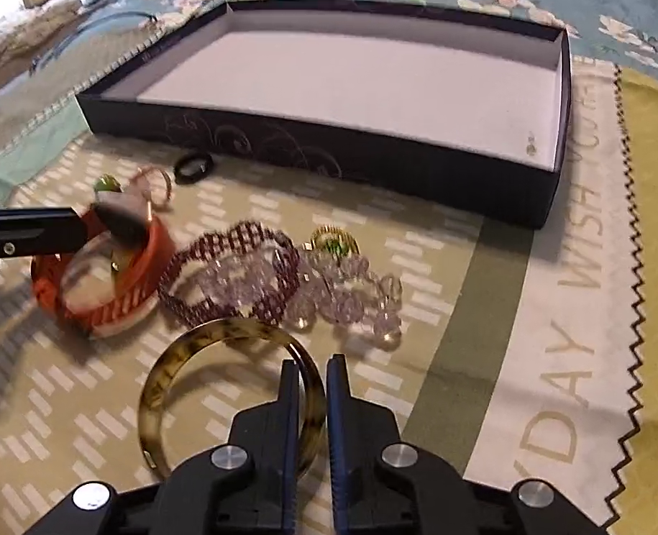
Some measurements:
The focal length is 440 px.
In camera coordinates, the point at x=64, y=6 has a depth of 1717 mm.
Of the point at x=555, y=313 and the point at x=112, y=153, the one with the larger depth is the point at x=112, y=153.
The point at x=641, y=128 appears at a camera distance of 216 mm.
